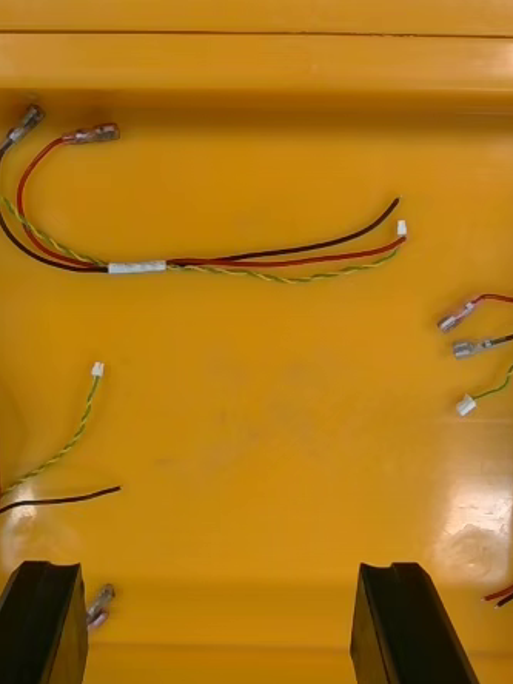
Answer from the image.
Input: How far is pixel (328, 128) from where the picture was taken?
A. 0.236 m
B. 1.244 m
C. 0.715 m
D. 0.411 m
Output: A
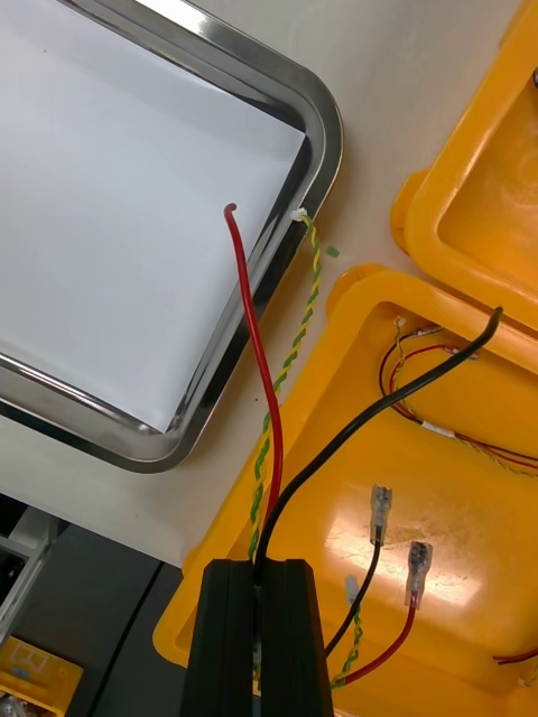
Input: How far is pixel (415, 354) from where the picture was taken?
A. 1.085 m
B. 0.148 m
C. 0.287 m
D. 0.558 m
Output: C
